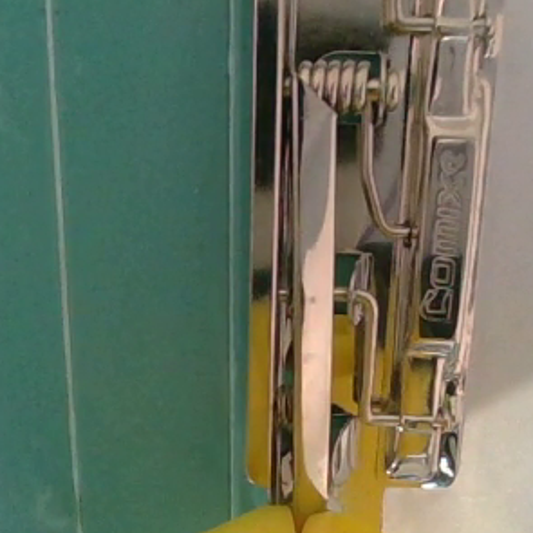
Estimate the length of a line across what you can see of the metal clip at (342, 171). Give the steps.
Physical span ~ 2.7 cm
Edges: (255, 170), (484, 174)
Span in pixels = sqrt((484 - 255)**2 + (174 - 170)**2) = 229 px
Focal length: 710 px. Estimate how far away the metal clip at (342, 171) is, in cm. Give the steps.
Depth = focal length * physical span / span in pixels = 710 * 2.7 / 229 = 8.4 cm
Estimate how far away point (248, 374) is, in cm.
9.1
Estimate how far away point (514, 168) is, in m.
0.09
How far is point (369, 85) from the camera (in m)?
0.08
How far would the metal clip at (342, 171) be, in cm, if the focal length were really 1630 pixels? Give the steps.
Depth = focal length * physical span / span in pixels = 1630 * 2.7 / 229 = 19.2 cm
